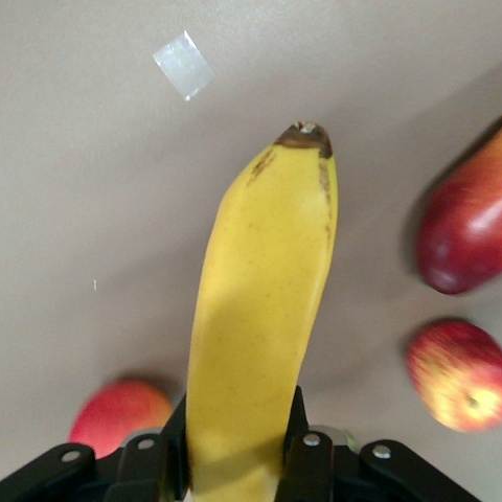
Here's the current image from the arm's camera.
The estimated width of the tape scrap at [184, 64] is 24 millimetres.
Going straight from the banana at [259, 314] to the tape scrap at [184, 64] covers 184 millimetres.
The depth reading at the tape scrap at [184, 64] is 234 millimetres.
